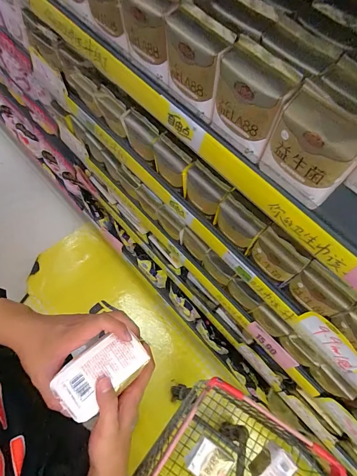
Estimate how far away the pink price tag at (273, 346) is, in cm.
77.2
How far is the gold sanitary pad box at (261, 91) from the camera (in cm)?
35.0
